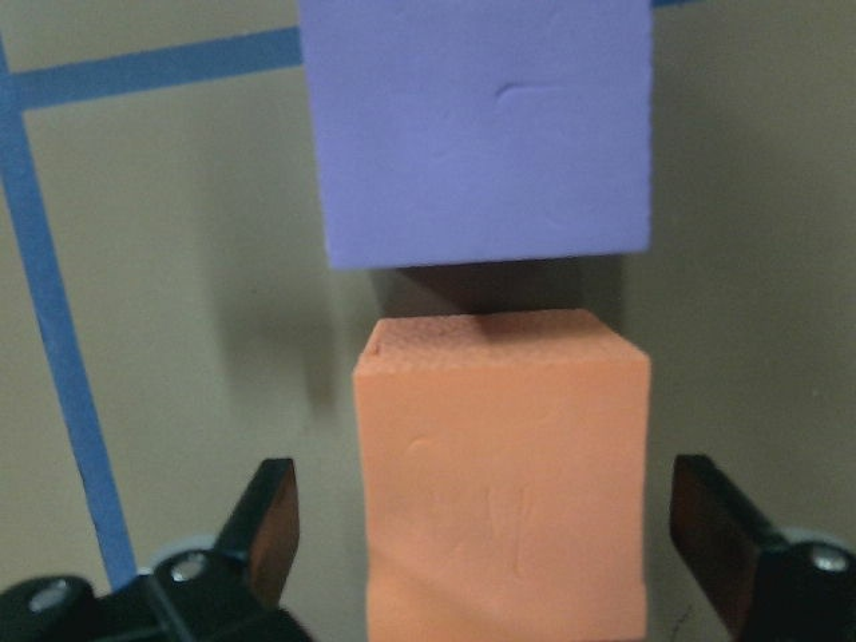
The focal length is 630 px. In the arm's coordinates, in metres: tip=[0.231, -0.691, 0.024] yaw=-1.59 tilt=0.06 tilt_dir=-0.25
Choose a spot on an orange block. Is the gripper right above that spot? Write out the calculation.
Orange block: pixel (503, 420)
Where the gripper would land: (484, 470)
Error right in the image ≈ 0.002 m
Error up in the image ≈ 0.024 m
Image right, in the arm's axes = (cos(yaw), sin(yaw)) = (cos(-1.59), sin(-1.59)) = (-0.019, -1.000)
Image up, in the arm's axes = (-sin(yaw), cos(yaw)) = (1.000, -0.019)
Move = error right × image right + error up × image up = 0.002 × (-0.019, -1.000) + 0.024 × (1.000, -0.019) = (0.024, -0.002) m
Target = tip + move = (0.231, -0.691) + (0.024, -0.002) = (0.255, -0.693) m
Length of the move = √(0.024² + (-0.002)²) = 0.024 m
Lined up (within 0.02 m)? 0.024 ≥ 0.02, so no
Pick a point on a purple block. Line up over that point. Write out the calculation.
Purple block: pixel (483, 127)
Where the gripper would land: (484, 470)
Error right in the image ≈ -0.003 m
Error up in the image ≈ 0.079 m
Image right, in the arm's axes = (cos(yaw), sin(yaw)) = (cos(-1.59), sin(-1.59)) = (-0.019, -1.000)
Image up, in the arm's axes = (-sin(yaw), cos(yaw)) = (1.000, -0.019)
Move = error right × image right + error up × image up = -0.003 × (-0.019, -1.000) + 0.079 × (1.000, -0.019) = (0.079, 0.001) m
Target = tip + move = (0.231, -0.691) + (0.079, 0.001) = (0.310, -0.690) m
Length of the move = √(0.079² + 0.001²) = 0.079 m
Lined up before the move (within 0.02 m)? 0.079 ≥ 0.02, so no
